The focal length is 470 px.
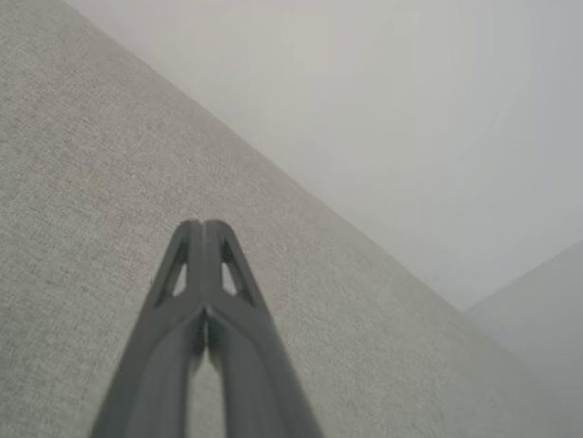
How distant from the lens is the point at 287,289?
13.03 inches

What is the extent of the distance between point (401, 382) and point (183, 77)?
462mm

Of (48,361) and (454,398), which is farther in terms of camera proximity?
(454,398)

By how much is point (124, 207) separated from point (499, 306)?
84.9 centimetres

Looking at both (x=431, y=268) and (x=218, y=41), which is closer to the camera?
(x=218, y=41)

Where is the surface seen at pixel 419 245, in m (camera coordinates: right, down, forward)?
(0.210, 0.041, 0.838)

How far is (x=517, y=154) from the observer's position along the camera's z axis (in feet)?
2.413

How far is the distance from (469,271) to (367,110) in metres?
0.377

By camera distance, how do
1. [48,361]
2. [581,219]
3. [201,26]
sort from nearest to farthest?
[48,361] → [201,26] → [581,219]

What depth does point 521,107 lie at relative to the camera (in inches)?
26.90

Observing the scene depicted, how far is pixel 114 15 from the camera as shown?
559 millimetres

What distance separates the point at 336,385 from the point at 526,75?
536mm

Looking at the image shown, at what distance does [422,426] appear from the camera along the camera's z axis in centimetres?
35.7

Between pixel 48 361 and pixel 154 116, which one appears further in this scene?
pixel 154 116

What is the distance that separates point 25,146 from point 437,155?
0.616 meters

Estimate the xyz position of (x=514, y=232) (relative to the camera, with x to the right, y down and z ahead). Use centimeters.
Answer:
(36.0, 1.8, 83.3)

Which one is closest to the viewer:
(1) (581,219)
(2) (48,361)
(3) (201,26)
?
(2) (48,361)

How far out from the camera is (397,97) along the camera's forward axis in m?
0.665

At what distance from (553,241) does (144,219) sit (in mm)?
781

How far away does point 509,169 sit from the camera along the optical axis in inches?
29.56

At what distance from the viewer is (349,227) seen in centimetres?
51.5

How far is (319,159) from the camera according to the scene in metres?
0.720

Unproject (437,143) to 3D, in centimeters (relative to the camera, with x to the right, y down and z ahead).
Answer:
(21.2, -11.3, 71.5)
